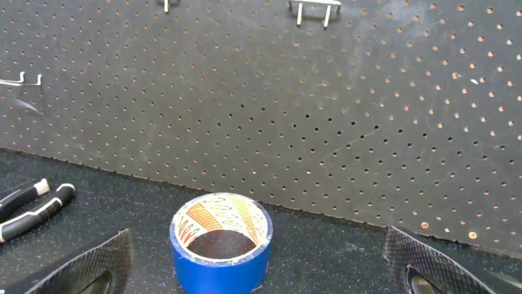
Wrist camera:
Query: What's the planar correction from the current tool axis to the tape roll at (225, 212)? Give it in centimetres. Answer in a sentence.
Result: Move 3.8 centimeters left and 11.7 centimeters down.
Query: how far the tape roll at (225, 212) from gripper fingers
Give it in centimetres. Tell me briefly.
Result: My estimate: 18.8 centimeters.
